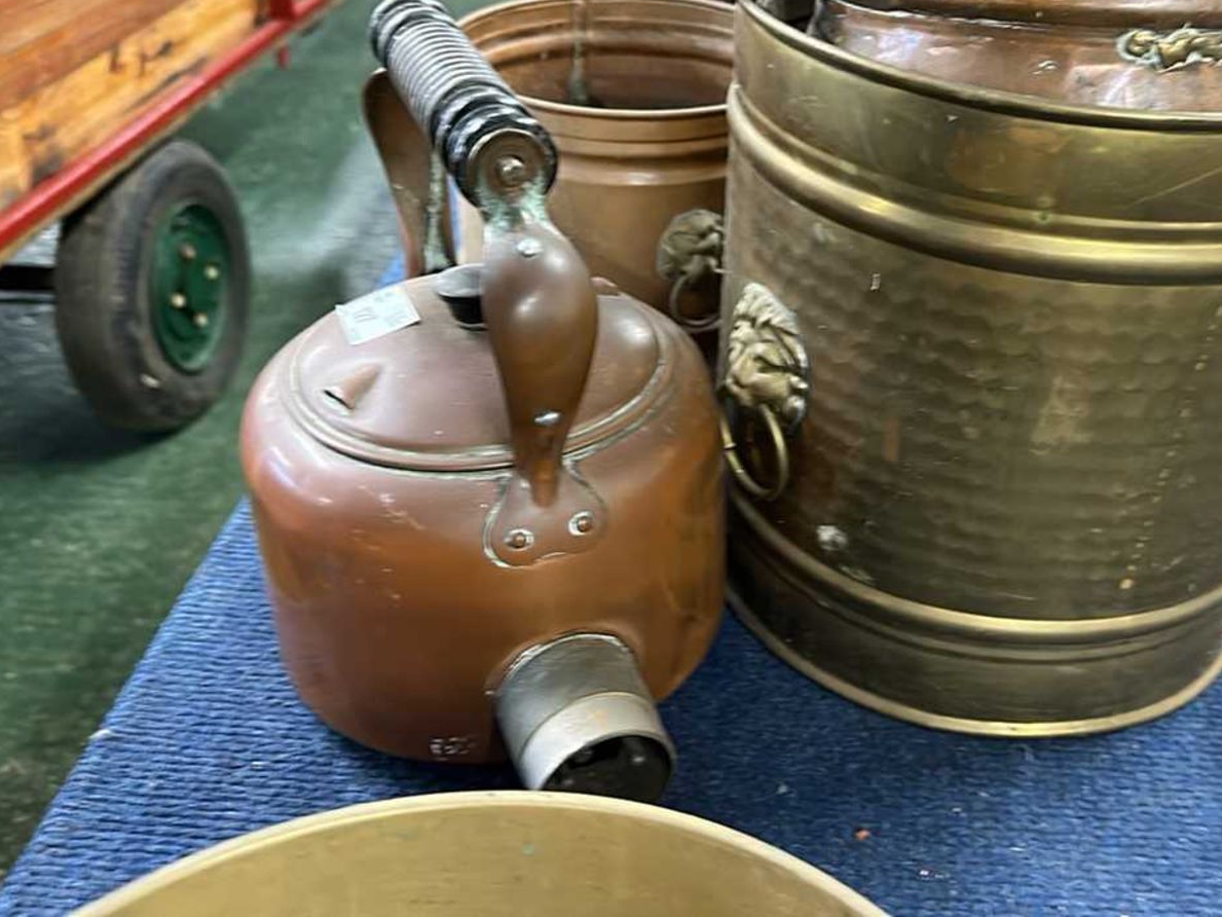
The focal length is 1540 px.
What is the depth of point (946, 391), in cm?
61.9
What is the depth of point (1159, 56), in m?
0.579
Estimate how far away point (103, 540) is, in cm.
107.0
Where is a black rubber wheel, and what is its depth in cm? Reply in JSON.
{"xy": [154, 292], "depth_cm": 110.2}
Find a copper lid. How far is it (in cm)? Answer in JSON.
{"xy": [458, 384], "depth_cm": 60.5}
